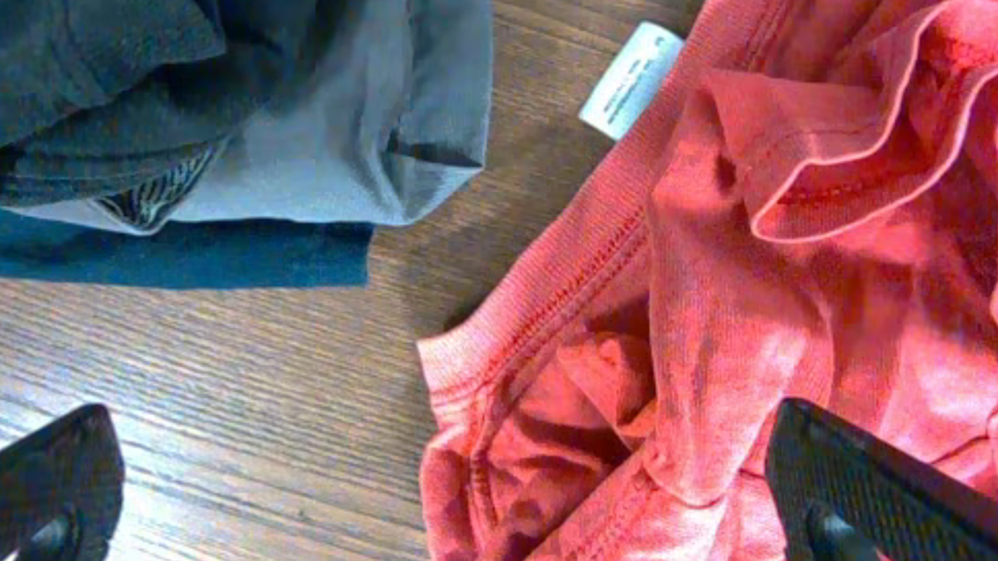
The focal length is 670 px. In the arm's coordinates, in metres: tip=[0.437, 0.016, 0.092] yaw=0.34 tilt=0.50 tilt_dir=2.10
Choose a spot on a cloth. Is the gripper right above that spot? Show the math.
Cloth: pixel (825, 244)
Going straight down, the gripper lands at: (478, 339)
Offset right in the picture ≈ 0.080 m
Offset up in the picture ≈ 0.026 m
Picture right, in the arm's axes = (cos(yaw), sin(yaw)) = (cos(0.34), sin(0.34)) = (0.943, 0.333)
Picture up, in the arm's axes = (-sin(yaw), cos(yaw)) = (-0.333, 0.943)
Move = offset right × picture right + offset up × picture up = 0.080 × (0.943, 0.333) + 0.026 × (-0.333, 0.943) = (0.067, 0.051) m
New position = tip + move = (0.437, 0.016) + (0.067, 0.051) = (0.504, 0.067) m
Length of the move = √(0.067² + 0.051²) = 0.084 m
Lined up (within 0.02 m)? 0.084 ≥ 0.02, so no
